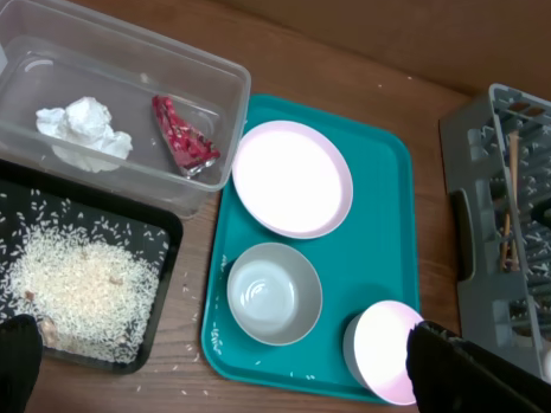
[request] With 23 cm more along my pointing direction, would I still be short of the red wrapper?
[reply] yes
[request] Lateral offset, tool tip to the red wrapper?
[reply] Just about 4.2 cm to the left.
